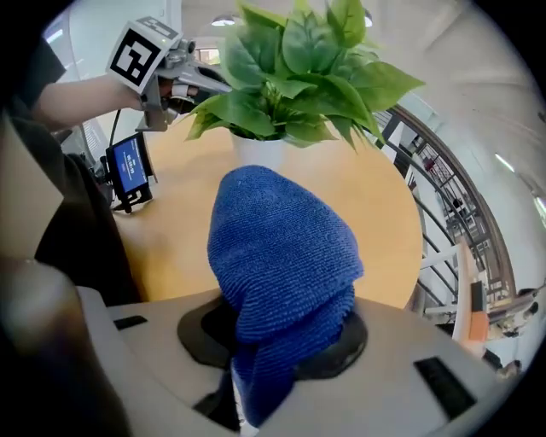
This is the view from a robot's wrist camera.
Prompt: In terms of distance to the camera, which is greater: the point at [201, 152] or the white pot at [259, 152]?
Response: the point at [201, 152]

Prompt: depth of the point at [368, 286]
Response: 0.189 metres

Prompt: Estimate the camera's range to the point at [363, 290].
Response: 0.185 metres

